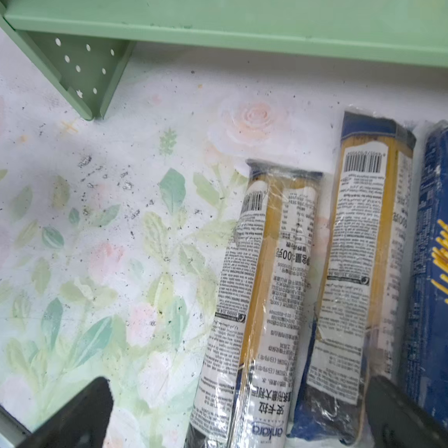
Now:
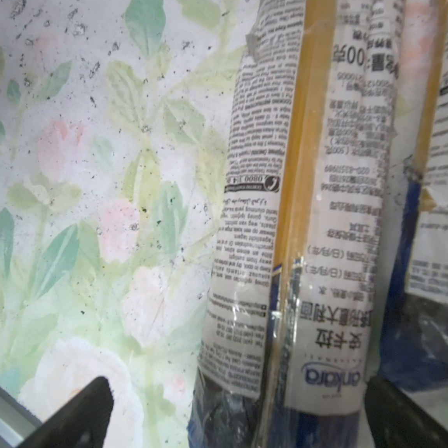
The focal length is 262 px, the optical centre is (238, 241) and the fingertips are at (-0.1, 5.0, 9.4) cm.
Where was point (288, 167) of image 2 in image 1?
[250, 309]
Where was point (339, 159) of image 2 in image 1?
[276, 308]
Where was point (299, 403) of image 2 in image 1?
[247, 446]
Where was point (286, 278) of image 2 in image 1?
[245, 372]
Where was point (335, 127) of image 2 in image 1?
[275, 290]
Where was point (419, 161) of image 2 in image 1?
[317, 310]
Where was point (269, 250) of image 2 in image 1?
[238, 355]
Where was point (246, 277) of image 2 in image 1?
[224, 369]
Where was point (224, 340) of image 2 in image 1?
[208, 406]
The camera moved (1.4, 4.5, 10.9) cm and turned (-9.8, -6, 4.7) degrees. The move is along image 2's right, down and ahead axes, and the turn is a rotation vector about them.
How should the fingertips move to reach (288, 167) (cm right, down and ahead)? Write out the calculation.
Match in image 1: (250, 309)
Lens distortion: small, but non-square pixels can throw off triangulation
Depth ≈ 11.6 cm
Right of the camera ≈ 2.2 cm
Down from the camera ≈ -3.1 cm
From the fingertips = (right, down, depth) − fingertips = (2.2, -3.1, 11.6) − (-0.1, 5.0, 9.4) = (2.3, -8.1, 2.2) cm
Between the fingers? no
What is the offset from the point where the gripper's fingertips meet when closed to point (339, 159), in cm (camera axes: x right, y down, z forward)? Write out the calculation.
Match in image 1: (276, 308)
Lens distortion: small, but non-square pixels can throw off triangulation
Depth ≈ 11.4 cm
Right of the camera ≈ 4.4 cm
Down from the camera ≈ -3.3 cm
From the fingertips = (right, down, depth) − fingertips = (4.4, -3.3, 11.4) − (-0.1, 5.0, 9.4) = (4.5, -8.3, 2.0) cm
Between the fingers? no
